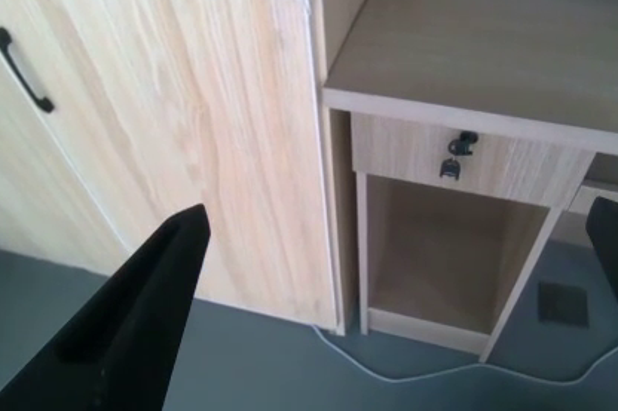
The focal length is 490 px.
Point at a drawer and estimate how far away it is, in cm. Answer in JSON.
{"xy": [517, 169], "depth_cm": 61.5}
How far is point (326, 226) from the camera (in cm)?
78.4
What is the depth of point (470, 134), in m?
0.58
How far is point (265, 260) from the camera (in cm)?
90.4
